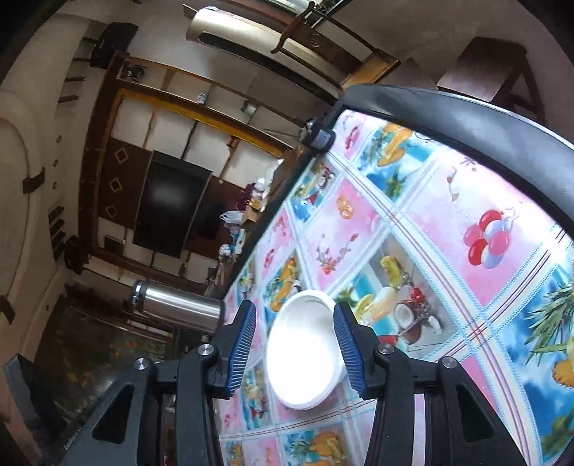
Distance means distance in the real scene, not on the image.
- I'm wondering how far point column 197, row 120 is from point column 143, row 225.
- 1.36 m or so.
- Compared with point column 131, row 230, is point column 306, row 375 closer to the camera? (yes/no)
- yes
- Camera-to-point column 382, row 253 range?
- The camera is 0.22 m from point column 382, row 253.
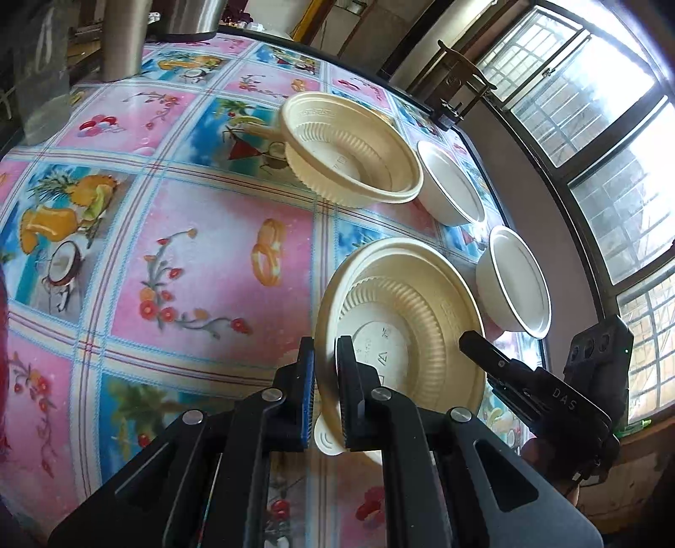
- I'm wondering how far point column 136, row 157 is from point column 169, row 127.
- 0.05 m or so.
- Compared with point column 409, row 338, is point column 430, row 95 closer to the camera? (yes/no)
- no
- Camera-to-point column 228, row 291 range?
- The camera is 0.15 m from point column 228, row 291.
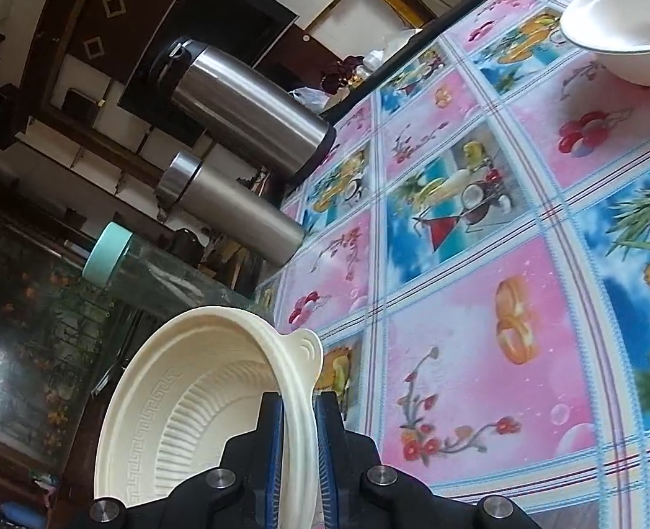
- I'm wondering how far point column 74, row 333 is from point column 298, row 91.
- 2.55 m or so.
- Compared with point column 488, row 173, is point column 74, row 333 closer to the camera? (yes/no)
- no
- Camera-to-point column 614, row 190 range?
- The camera is 0.17 m from point column 614, row 190.
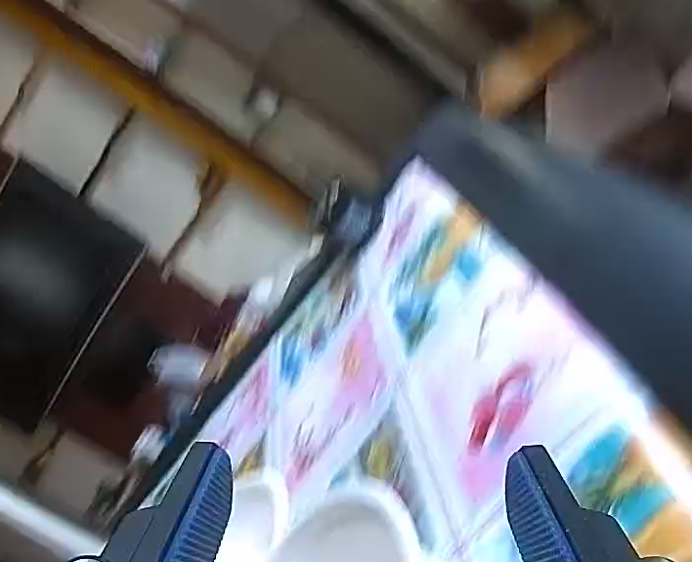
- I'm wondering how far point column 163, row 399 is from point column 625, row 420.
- 2.77 m or so.
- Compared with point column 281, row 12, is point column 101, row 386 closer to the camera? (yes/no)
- no
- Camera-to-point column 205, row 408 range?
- The camera is 0.76 m from point column 205, row 408.
